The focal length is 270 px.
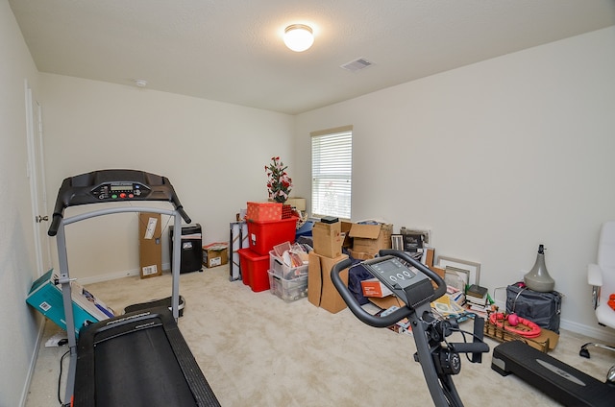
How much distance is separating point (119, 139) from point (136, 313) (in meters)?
2.53

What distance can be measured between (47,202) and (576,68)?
5410 mm

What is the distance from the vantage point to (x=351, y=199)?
14.0ft

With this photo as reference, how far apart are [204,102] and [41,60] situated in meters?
1.78

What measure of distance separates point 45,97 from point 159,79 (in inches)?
48.6

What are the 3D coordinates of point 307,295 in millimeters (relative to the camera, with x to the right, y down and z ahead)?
(-5, 1040, 3107)

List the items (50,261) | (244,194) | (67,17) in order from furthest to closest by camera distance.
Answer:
(244,194) > (50,261) > (67,17)

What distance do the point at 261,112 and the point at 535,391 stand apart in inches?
186

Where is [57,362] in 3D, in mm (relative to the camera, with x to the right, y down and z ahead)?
(-1834, 1165, 2008)

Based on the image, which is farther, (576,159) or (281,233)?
(281,233)

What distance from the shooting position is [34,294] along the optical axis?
6.44ft

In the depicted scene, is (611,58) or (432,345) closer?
(432,345)

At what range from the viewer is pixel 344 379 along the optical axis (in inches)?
72.7

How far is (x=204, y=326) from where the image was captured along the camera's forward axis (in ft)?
8.13

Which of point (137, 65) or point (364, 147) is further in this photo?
point (364, 147)

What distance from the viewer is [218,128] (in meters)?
4.33

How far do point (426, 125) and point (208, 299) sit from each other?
3229 millimetres

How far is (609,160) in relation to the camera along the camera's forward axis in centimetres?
221

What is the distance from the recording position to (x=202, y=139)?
4180mm

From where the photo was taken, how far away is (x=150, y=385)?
4.59 ft

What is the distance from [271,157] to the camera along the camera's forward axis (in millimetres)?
4984

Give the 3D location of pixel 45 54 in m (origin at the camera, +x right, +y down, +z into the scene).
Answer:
(-2.51, -1.43, 2.63)

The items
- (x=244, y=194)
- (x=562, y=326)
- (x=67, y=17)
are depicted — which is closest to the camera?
(x=67, y=17)
